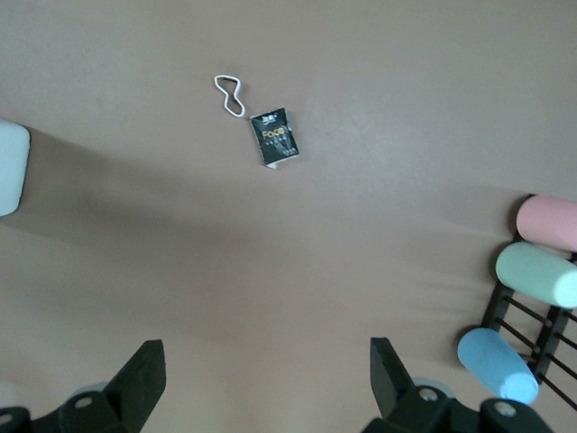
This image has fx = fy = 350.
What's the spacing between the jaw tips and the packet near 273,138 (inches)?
15.3 inches
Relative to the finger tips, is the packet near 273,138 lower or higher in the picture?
higher
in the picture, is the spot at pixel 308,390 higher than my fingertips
no
